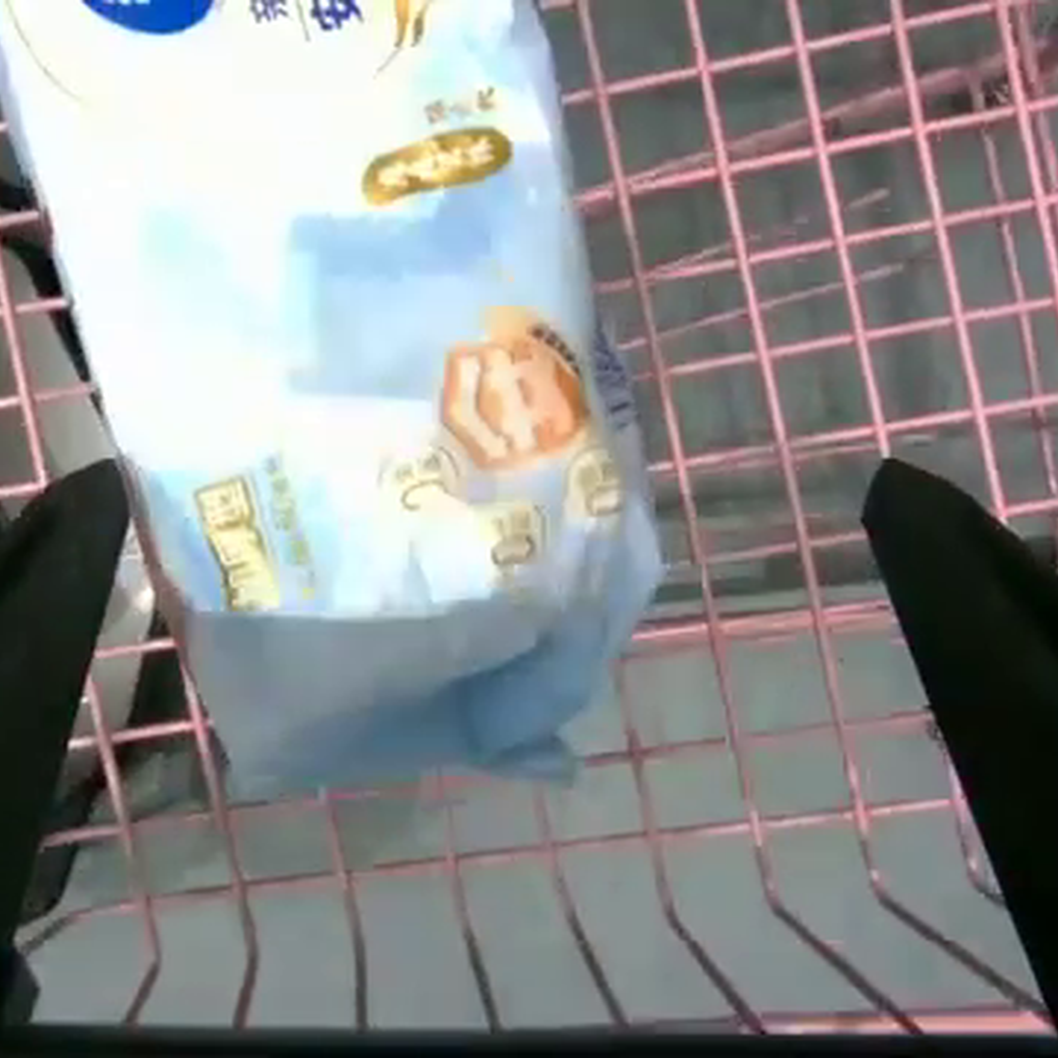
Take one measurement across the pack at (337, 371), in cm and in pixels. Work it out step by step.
Real size ≈ 7.1 cm
Opposite edges: (110, 426), (593, 311)
Size in the image = √((593 − 110)² + (426 − 311)²) = 497 px
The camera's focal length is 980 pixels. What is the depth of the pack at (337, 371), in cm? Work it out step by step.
Depth = focal length × real size ÷ size in the image = 980 × 7.1 ÷ 497 = 14.0 cm
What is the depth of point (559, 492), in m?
0.135
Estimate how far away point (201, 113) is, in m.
0.138
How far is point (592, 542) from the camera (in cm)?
13.8
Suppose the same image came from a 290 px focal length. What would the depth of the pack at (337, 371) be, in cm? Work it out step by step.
Depth = focal length × real size ÷ size in the image = 290 × 7.1 ÷ 497 = 4.1 cm
